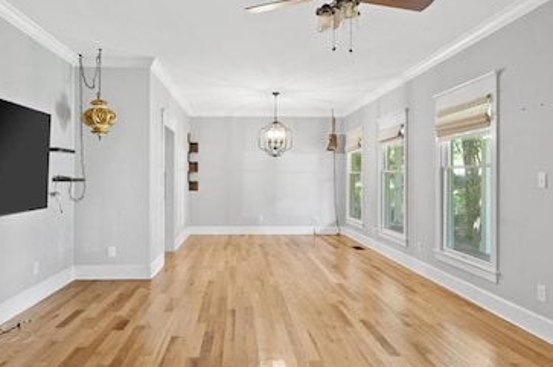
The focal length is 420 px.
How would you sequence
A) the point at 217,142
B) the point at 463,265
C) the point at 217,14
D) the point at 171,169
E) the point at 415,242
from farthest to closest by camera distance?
the point at 217,142 > the point at 171,169 > the point at 415,242 > the point at 463,265 > the point at 217,14

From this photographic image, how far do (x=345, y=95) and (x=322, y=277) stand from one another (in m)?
3.48

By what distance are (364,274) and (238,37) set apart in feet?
10.8

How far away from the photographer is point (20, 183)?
3.34 m

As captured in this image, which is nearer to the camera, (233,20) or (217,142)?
(233,20)

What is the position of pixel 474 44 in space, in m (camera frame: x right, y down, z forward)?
(1.94, -1.38, 4.30)

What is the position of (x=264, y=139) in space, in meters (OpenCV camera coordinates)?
(-0.28, -0.93, 8.79)

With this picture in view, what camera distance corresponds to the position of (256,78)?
19.6ft

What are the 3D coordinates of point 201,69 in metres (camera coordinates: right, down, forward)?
(-0.99, -1.50, 5.45)

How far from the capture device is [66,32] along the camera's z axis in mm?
3986

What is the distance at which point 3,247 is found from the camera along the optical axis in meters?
3.45

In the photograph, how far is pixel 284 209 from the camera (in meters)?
9.22

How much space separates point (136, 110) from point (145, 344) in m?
2.86

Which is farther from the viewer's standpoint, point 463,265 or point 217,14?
point 463,265

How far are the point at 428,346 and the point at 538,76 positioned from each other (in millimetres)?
2258

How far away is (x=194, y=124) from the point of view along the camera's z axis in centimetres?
893

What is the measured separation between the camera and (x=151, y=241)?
511 centimetres

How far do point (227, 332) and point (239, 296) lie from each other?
106cm

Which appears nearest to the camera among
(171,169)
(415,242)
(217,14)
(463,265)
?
(217,14)

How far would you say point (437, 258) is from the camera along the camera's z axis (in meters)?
5.08

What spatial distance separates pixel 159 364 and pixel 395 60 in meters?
4.24

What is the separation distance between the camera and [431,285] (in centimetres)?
500

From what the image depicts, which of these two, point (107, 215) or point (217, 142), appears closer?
point (107, 215)
